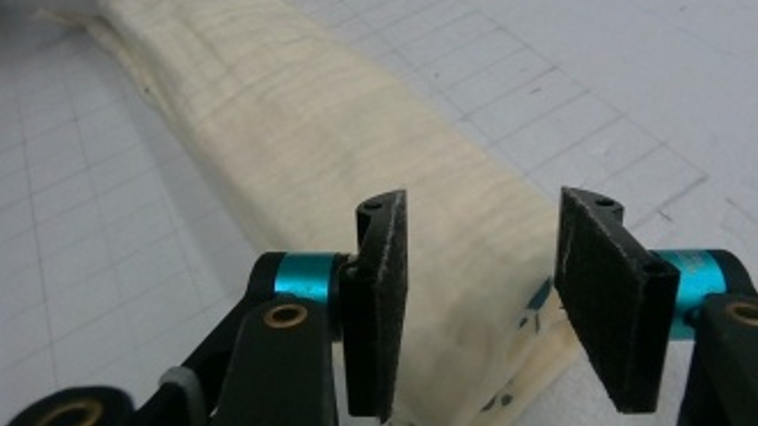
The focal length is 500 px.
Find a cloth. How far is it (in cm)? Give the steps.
Pixel: (310, 133)
Edges: (251, 237), (425, 106)
Apparent span = √((425 − 251)² + (237 − 106)²) = 218 px
Real span ≈ 8.1 cm
Distance from the camera = focal length × real span / apparent span = 500 × 8.1 / 218 = 18.6 cm
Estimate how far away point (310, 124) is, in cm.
18.6
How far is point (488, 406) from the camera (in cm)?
12.4
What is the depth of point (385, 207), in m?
0.091
